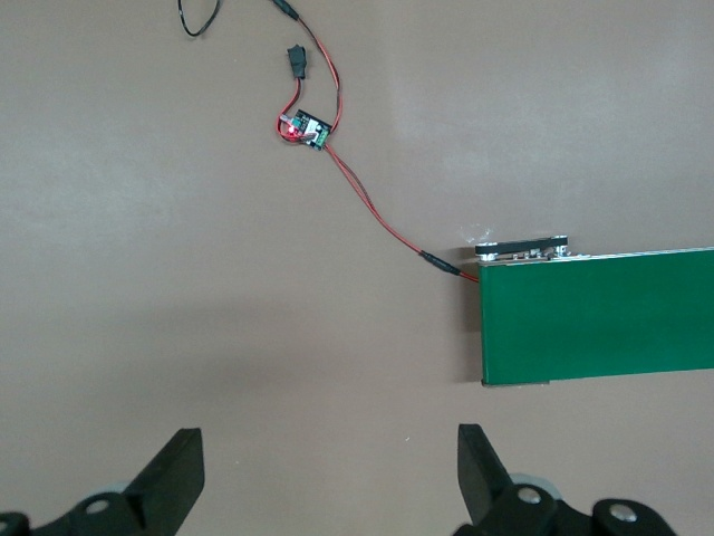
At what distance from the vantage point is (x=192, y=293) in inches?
23.37

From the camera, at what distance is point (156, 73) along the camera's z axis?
1.814 ft

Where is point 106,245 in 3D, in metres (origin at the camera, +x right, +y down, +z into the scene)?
(-0.347, -0.038, 0.586)

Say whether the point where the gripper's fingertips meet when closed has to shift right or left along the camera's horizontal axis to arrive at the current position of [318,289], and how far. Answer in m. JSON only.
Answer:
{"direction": "left", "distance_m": 0.047}

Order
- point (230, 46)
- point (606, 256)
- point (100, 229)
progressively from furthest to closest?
point (100, 229) > point (230, 46) > point (606, 256)

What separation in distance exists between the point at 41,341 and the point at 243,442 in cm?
31.9

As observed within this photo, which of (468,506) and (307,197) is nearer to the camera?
(468,506)

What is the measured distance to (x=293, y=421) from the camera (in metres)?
0.616

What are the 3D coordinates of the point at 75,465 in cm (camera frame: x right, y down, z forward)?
(-41.9, 28.2, 62.9)

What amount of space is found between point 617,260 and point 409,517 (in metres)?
0.459

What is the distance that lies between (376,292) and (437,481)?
0.295 metres

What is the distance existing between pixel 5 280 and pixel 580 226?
0.790m

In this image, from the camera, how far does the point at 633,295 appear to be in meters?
0.516

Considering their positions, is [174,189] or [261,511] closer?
[174,189]

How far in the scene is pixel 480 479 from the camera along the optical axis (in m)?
0.122

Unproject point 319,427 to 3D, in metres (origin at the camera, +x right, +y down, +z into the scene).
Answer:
(-0.058, 0.221, 0.617)

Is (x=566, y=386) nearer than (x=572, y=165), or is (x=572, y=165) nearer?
(x=572, y=165)

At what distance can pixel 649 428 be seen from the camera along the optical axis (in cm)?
61.2

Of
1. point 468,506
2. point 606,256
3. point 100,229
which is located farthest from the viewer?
point 100,229

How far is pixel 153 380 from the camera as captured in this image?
0.611 meters

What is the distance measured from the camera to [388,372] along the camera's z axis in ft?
1.986

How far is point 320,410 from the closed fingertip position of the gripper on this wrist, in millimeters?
471

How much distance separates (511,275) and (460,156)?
0.556ft

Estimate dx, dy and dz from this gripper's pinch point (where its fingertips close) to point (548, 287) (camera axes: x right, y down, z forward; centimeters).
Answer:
(23.6, -4.5, 35.3)

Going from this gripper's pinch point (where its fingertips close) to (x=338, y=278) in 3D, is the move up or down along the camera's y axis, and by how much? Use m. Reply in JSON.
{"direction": "up", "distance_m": 0.054}

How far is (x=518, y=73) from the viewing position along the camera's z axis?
0.549 m

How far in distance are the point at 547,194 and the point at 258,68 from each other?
1.346 feet
